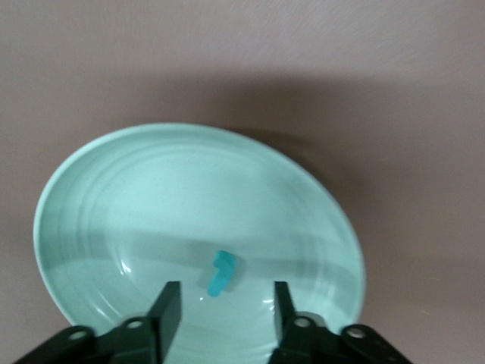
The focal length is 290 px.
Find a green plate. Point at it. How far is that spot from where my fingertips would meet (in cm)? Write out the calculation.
Where the fingertips would meet: at (226, 296), depth: about 16.4 cm
Green plate: at (114, 197), depth: about 18.2 cm
Forward = object depth - fingertip depth = 18.2 - 16.4 = 1.8 cm
Right of the fingertips: about -7.1 cm
Down from the fingertips: about -5.5 cm
Straight-line distance = sqrt(forward^2 + right^2 + down^2) = sqrt(1.8^2 + (-7.1)^2 + (-5.5)^2) = 9.2 cm
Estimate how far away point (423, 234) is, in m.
0.173
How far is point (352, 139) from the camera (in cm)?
15.6
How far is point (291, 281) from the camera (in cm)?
19.2
